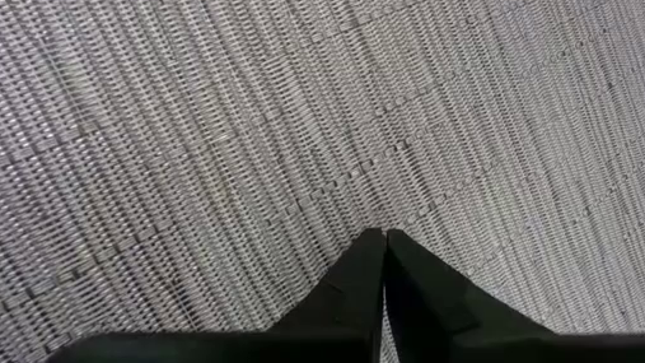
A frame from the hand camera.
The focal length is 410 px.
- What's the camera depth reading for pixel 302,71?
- 11.5 centimetres.
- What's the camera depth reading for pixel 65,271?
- 9.4 centimetres.
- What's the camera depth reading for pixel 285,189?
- 11.3 centimetres.
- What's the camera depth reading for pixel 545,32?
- 14.9 centimetres.
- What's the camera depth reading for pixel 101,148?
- 9.7 centimetres.
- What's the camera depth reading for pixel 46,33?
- 9.4 centimetres.
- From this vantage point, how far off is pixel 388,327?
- 10.8 centimetres.
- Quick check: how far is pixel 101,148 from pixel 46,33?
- 2.8 centimetres.
